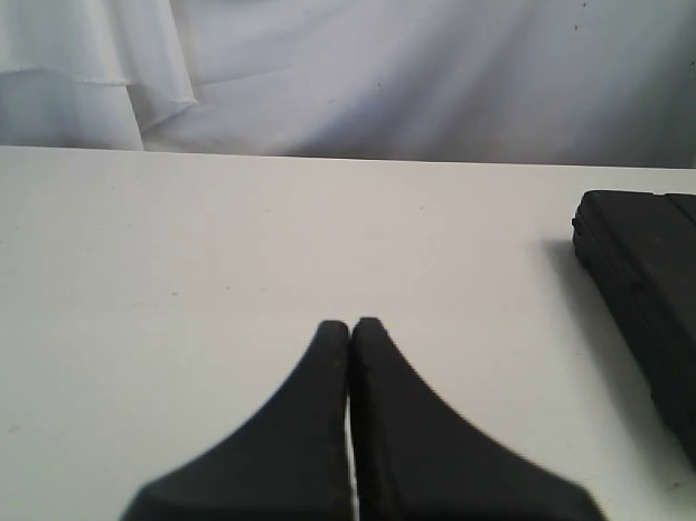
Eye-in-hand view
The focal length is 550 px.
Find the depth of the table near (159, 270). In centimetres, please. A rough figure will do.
48 cm
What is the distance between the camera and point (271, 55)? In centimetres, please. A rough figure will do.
72 cm
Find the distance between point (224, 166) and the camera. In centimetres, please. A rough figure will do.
66 cm
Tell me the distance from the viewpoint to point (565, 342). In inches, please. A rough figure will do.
16 in
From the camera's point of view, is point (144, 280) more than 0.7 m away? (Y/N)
N
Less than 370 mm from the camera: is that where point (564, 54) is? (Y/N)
N
